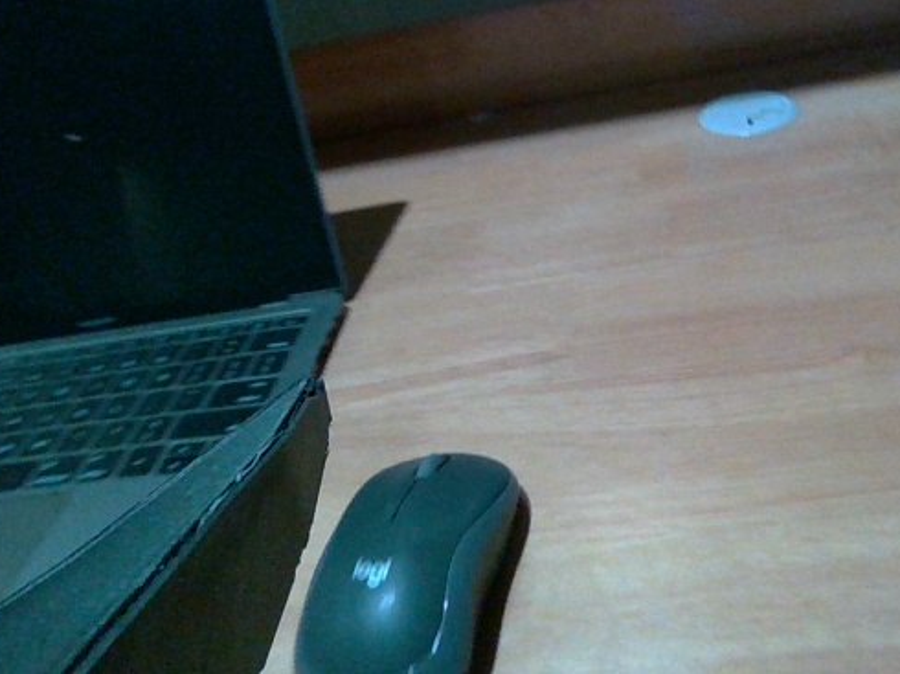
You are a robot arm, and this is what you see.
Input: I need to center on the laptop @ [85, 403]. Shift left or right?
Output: left
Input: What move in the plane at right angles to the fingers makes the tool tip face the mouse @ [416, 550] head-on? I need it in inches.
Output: left 2.0 inches; down 4.4 inches
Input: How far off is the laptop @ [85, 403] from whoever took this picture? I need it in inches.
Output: 13.6 inches
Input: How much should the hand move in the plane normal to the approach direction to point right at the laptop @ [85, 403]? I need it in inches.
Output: left 9.3 inches; down 6.7 inches
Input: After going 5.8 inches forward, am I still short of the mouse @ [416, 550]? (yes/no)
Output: no
